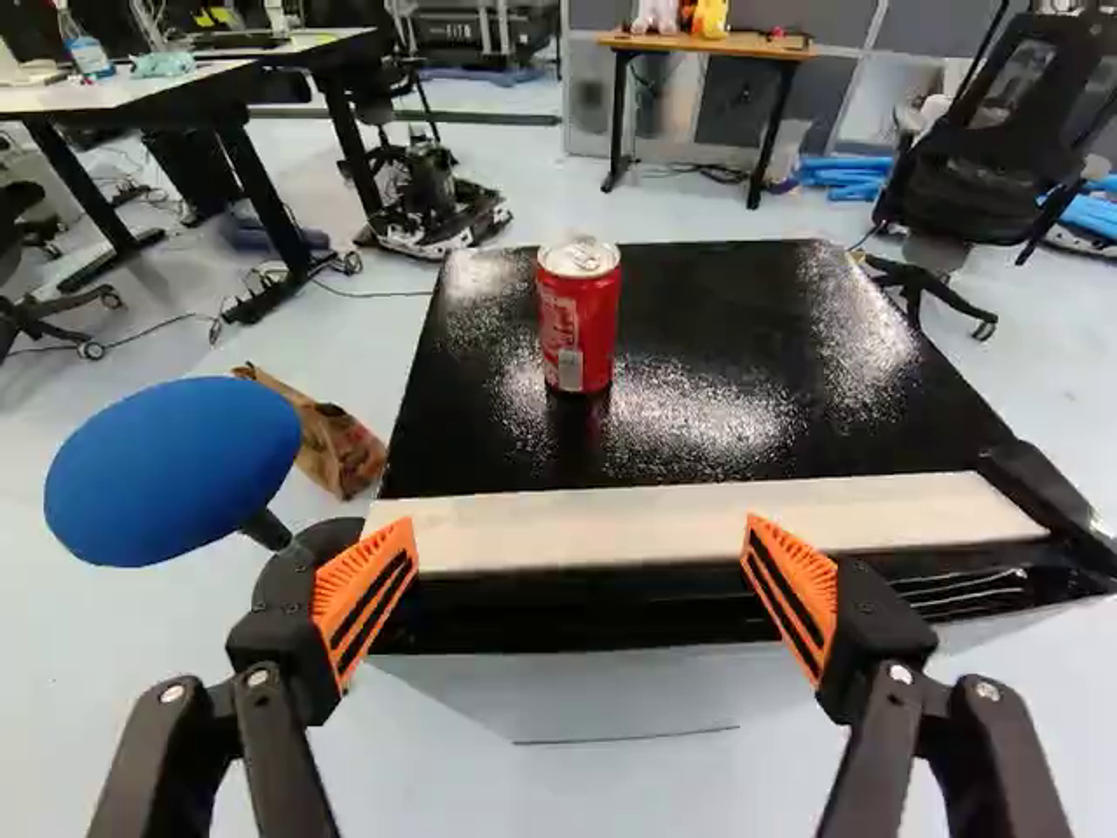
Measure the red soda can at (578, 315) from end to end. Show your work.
True span ≈ 11.0 cm
Edges: (578, 238), (578, 393)
Apparent span = 393 - 238 = 155 px
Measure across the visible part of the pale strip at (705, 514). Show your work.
True span ≈ 5.1 cm
Edges: (704, 483), (708, 560)
Apparent span = sqrt((708 - 704)^2 + (560 - 483)^2) = 77 px
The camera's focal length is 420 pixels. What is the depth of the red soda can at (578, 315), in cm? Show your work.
Distance = focal length * true span / apparent span = 420 * 11.0 / 155 = 29.8 cm
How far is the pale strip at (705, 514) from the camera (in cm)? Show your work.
Distance = focal length * true span / apparent span = 420 * 5.1 / 77 = 27.8 cm
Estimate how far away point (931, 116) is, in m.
1.597
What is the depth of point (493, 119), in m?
3.597
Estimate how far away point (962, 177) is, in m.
1.365
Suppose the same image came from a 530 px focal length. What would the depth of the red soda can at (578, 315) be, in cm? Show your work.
Distance = focal length * true span / apparent span = 530 * 11.0 / 155 = 37.6 cm
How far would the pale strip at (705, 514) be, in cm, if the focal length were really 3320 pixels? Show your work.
Distance = focal length * true span / apparent span = 3320 * 5.1 / 77 = 219.9 cm
